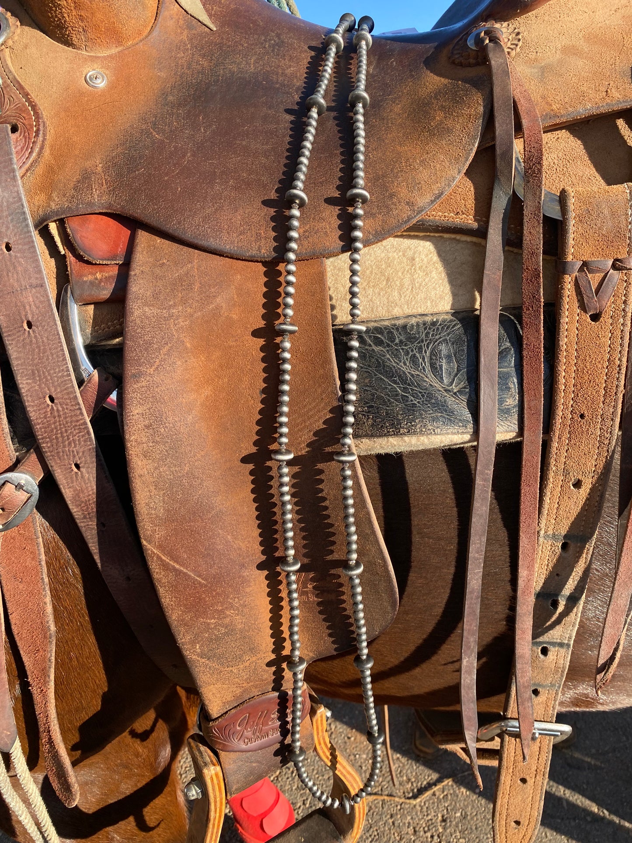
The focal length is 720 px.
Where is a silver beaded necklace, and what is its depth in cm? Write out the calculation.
Location: (349, 403)
Endpoints: (325, 804), (343, 19)
Apparent span = √((343 − 325)² + (804 − 19)²) = 785 px
Physical span ≈ 60.0 cm
Depth = focal length × physical span / apparent span = 720 × 60.0 / 785 = 55.0 cm
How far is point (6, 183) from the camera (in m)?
0.539
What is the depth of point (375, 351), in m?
0.567
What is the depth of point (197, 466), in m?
0.555
